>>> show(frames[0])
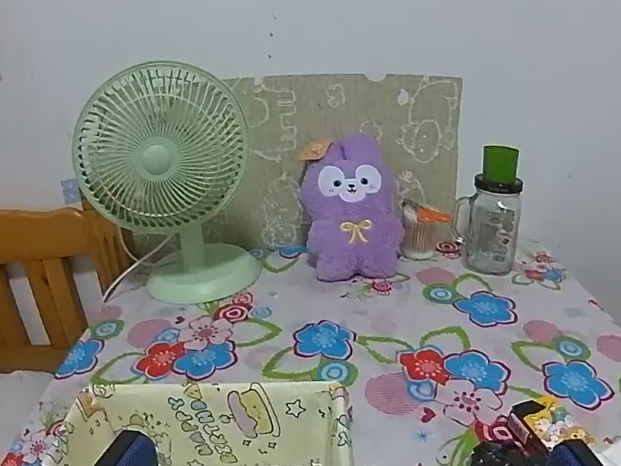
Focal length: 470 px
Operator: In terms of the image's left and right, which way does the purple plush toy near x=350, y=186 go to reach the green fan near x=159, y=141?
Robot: left
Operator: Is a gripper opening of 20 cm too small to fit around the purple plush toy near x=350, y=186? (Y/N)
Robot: N
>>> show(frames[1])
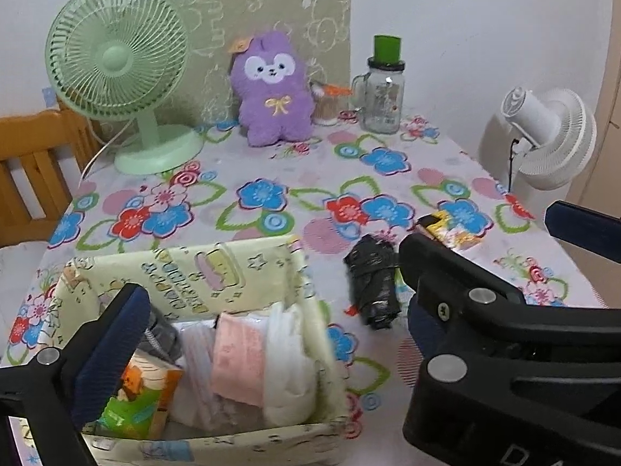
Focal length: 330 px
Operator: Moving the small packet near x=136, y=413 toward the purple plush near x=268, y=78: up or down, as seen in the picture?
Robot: up
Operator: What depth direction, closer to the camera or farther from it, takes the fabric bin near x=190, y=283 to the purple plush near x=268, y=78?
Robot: farther
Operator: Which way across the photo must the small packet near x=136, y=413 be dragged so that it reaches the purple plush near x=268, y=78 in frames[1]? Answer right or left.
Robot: right
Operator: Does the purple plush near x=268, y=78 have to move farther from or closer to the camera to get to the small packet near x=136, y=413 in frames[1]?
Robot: closer
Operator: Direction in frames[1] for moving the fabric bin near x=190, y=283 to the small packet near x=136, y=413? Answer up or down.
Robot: down
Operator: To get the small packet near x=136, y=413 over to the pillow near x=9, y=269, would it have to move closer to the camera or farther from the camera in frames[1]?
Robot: farther
